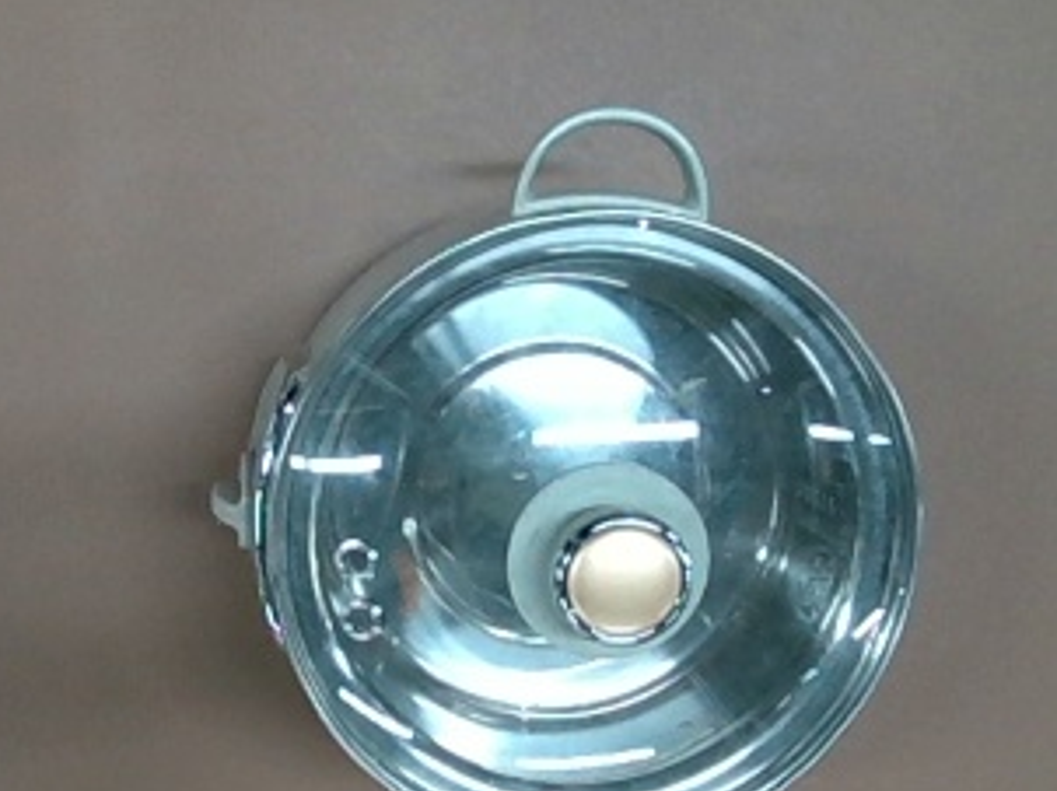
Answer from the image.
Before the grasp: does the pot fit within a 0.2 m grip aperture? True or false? false
